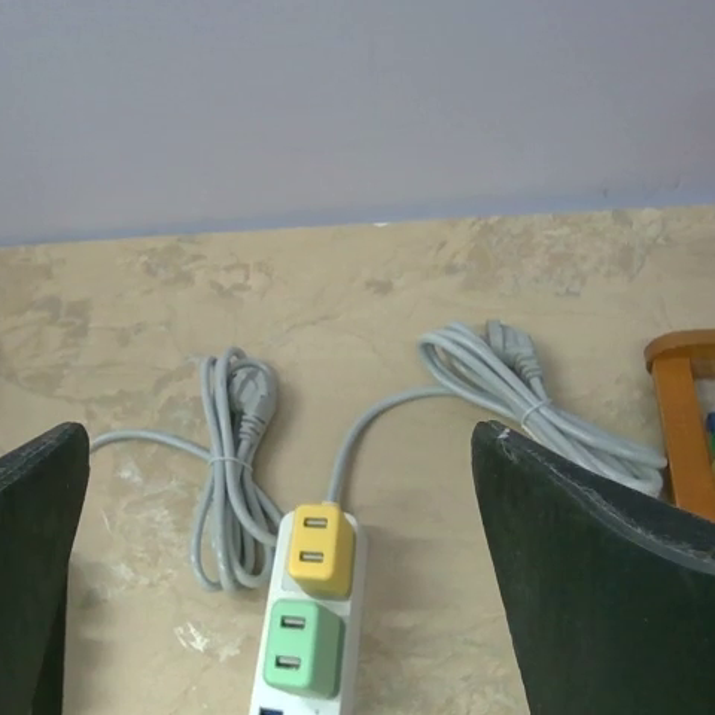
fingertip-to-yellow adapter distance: 19.7 cm
